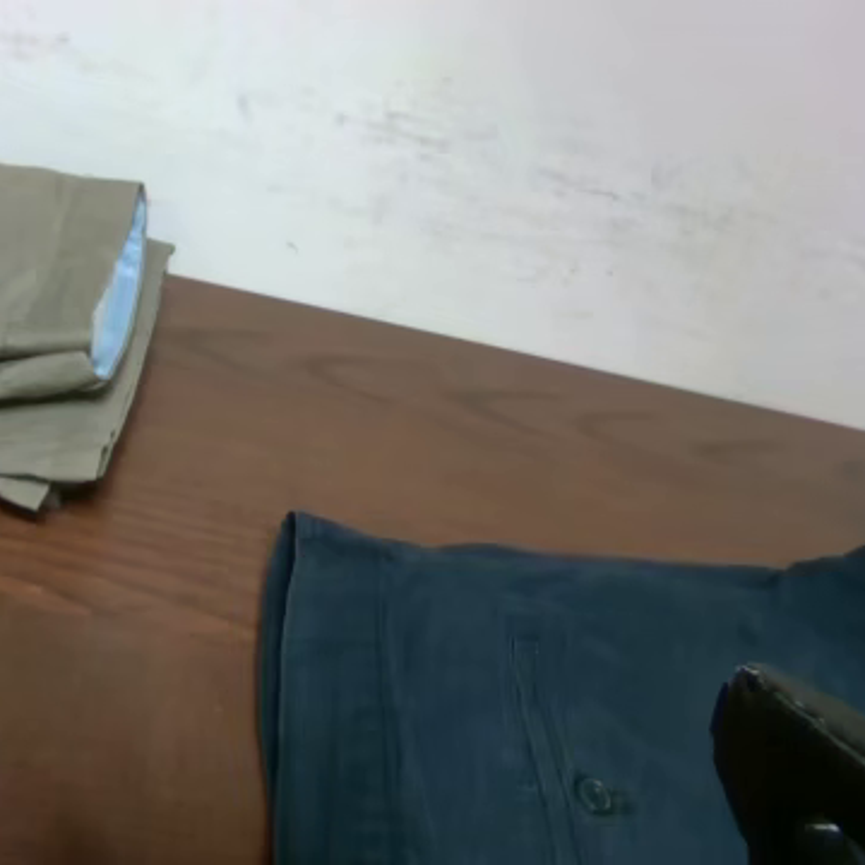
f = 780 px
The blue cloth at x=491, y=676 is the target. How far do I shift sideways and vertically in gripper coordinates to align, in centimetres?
right: 6.1, then down: 16.6
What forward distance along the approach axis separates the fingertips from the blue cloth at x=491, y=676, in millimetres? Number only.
182
